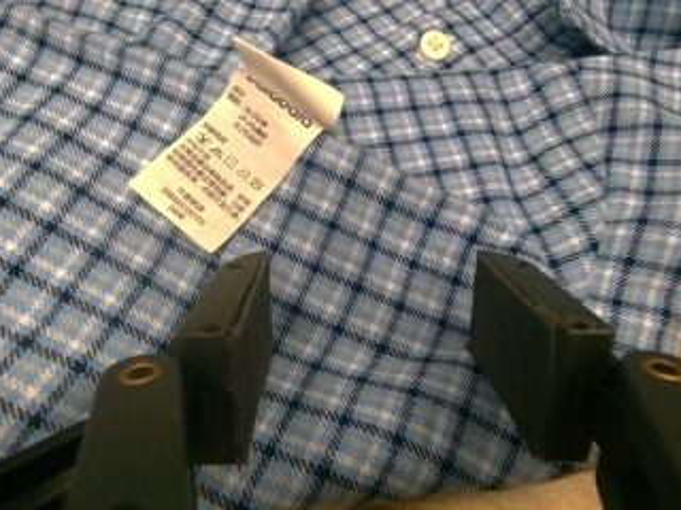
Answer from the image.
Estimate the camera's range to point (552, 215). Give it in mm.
around 133 mm
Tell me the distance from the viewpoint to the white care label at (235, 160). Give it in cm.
around 12.4 cm
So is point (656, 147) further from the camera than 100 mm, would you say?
yes
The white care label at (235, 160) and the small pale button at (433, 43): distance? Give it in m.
around 0.080 m
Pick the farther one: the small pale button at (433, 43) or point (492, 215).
the small pale button at (433, 43)
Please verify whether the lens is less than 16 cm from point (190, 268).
yes
